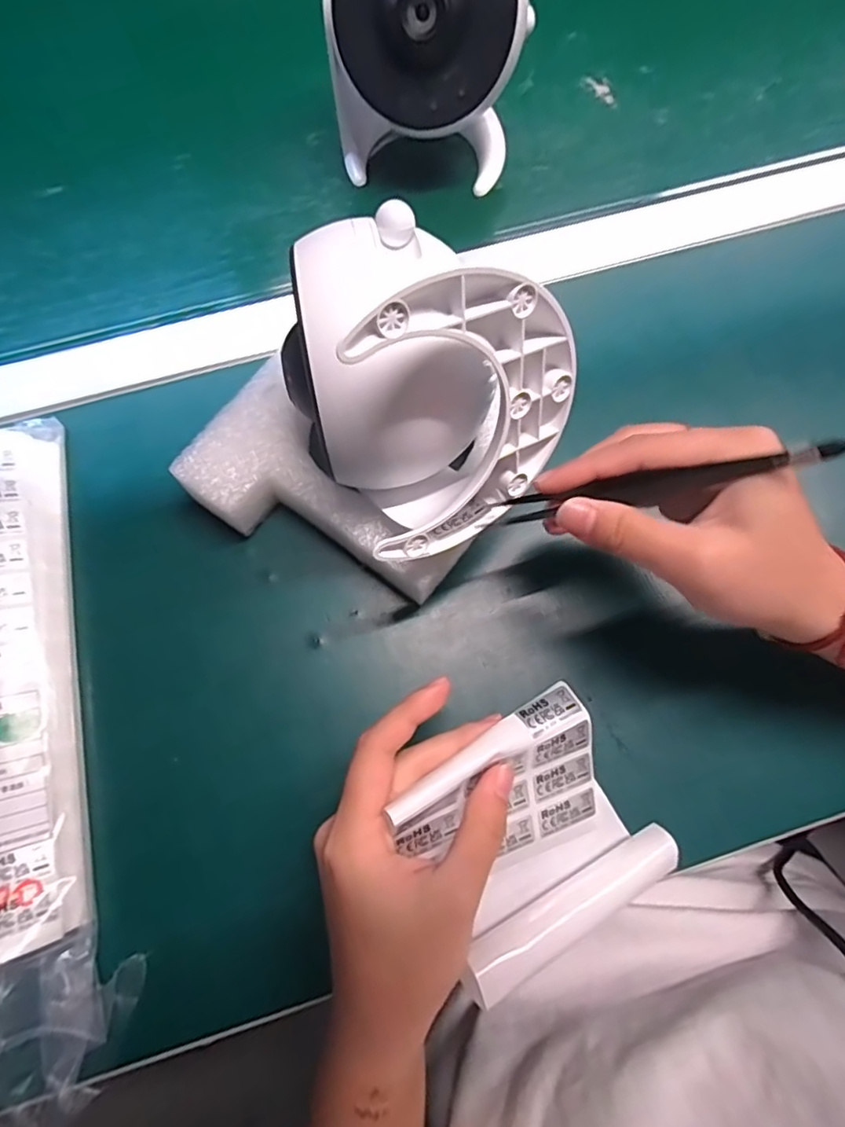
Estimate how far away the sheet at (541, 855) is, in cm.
26.1
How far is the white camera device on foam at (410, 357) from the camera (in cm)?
24.3
